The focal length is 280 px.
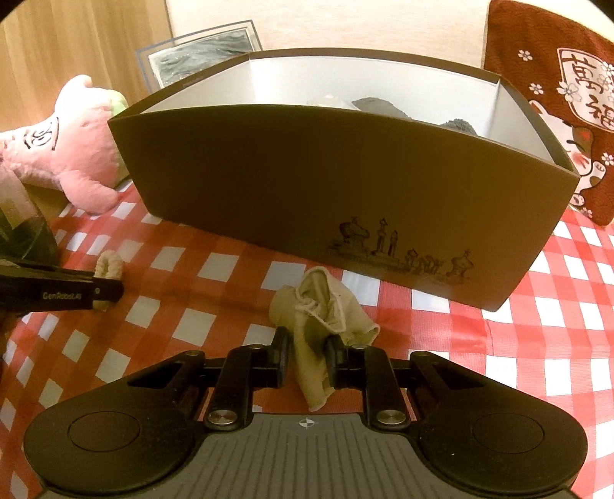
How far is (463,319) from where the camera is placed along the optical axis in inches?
6.70

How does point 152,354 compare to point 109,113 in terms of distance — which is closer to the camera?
point 152,354

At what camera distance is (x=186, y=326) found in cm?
19.0

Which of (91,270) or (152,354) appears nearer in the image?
(152,354)

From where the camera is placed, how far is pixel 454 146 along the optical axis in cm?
10.4

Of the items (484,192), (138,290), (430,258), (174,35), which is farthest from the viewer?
(174,35)

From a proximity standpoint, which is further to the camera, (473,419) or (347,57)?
(347,57)

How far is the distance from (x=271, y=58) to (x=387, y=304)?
0.35 metres

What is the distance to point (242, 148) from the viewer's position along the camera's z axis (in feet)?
0.51

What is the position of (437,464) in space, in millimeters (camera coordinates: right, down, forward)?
(25, 37, 40)

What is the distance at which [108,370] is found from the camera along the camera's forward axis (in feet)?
0.55

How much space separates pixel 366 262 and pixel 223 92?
0.29m

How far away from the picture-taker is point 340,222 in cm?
17.2

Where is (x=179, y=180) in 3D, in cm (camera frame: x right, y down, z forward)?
(-10.1, -6.8, 20.5)

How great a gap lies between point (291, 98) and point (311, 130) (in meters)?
0.28

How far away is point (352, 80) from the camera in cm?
30.3

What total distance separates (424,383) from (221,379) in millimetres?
58

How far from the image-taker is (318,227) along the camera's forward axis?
18.4 centimetres

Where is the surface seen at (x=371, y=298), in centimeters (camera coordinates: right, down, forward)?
(4.3, 2.3, 19.0)

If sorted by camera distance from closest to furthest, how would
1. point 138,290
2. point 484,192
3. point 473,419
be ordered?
point 473,419 → point 484,192 → point 138,290

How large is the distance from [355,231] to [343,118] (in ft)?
0.24

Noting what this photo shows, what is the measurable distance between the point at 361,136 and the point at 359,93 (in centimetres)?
25.2

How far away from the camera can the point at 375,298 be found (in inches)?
7.45
